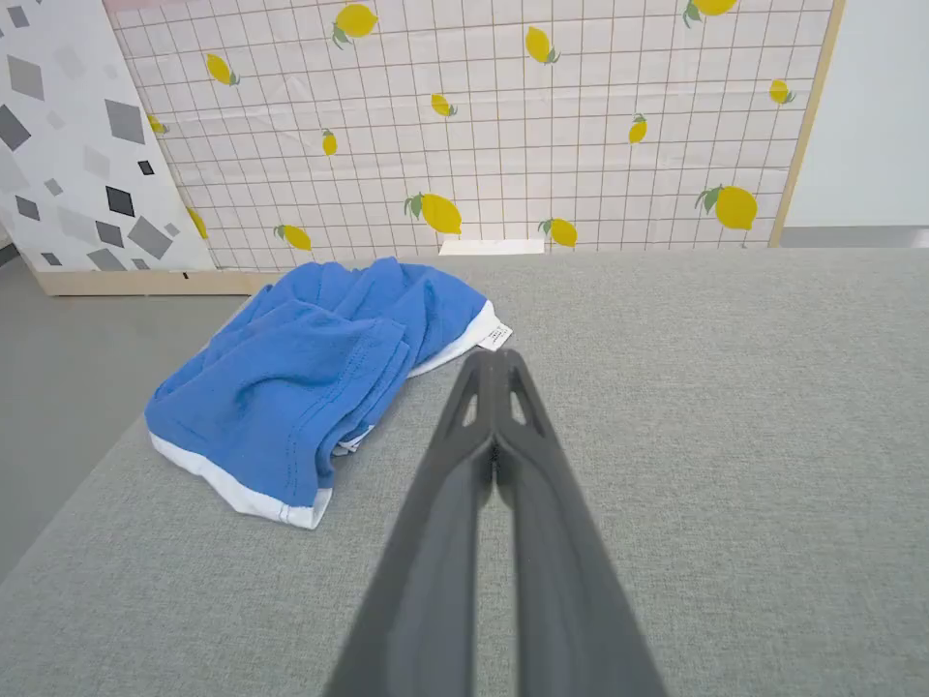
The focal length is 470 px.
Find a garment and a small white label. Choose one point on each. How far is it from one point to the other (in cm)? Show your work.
Garment: at (285, 390), depth: about 25.8 cm
Small white label: at (496, 335), depth: about 35.3 cm
Difference across the image: about 12.4 cm
Depth difference = 35.3 - 25.8 = 9.5 cm
Straight-line distance = sqrt(difference across the image^2 + depth difference^2) = sqrt(12.4^2 + 9.5^2) = 15.6 cm
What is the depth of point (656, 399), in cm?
29.1
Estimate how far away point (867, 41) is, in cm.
85.1
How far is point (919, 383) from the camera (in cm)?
28.1
